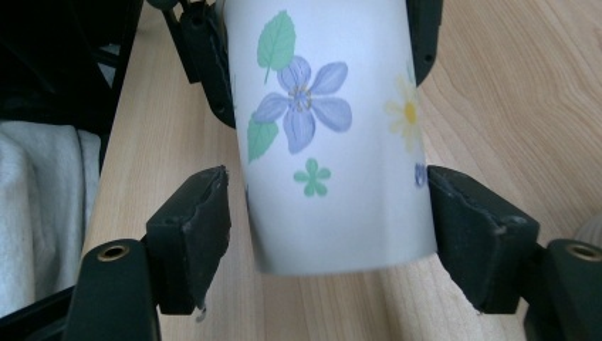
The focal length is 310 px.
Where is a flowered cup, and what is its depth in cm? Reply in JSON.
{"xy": [320, 53], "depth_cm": 6.9}
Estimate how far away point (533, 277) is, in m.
0.063
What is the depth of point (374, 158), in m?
0.069
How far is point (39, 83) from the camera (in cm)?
30.5
